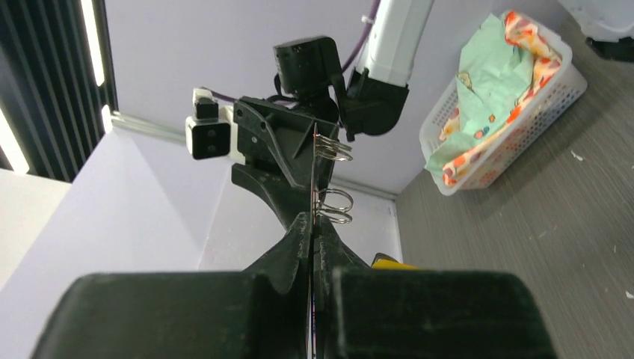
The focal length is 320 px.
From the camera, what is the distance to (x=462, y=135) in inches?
26.35

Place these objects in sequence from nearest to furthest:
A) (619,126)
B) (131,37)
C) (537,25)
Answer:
1. (619,126)
2. (537,25)
3. (131,37)

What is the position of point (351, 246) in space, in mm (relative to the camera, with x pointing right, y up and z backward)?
(106, -200, -999)

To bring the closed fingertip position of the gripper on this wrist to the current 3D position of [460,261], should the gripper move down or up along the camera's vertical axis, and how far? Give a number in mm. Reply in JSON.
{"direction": "down", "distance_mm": 169}

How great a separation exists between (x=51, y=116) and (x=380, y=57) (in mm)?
3100

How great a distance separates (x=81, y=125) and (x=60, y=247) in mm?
2828

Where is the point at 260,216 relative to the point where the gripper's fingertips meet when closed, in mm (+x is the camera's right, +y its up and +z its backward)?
(-163, -85, -800)

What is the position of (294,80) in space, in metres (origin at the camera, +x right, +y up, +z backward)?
(-0.023, 0.109, -0.347)

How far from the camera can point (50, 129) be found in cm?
256.6

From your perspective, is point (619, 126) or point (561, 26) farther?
point (561, 26)

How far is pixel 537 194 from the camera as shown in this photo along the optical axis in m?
0.608

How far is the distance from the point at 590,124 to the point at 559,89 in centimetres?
8.1

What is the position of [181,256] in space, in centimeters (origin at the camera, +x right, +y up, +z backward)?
(-34.2, -18.8, -81.1)

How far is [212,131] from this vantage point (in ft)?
1.089

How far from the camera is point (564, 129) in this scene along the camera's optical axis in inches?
23.21

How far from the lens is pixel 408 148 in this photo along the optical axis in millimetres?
999

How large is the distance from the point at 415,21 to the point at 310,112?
147 millimetres

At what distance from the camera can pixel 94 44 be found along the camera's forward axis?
2807 millimetres

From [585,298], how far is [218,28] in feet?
2.861

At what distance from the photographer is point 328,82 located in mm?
358

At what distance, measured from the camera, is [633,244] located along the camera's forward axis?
0.449 m

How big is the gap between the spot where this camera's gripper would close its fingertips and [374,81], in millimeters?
256

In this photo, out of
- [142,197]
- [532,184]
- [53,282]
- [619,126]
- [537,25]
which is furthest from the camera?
[142,197]

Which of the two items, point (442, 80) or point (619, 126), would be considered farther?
point (442, 80)

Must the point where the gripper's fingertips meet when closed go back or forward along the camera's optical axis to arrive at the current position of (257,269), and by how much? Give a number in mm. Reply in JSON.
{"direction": "back", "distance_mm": 69}

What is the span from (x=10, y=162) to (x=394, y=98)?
114.70 inches

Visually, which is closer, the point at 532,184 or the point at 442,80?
the point at 532,184
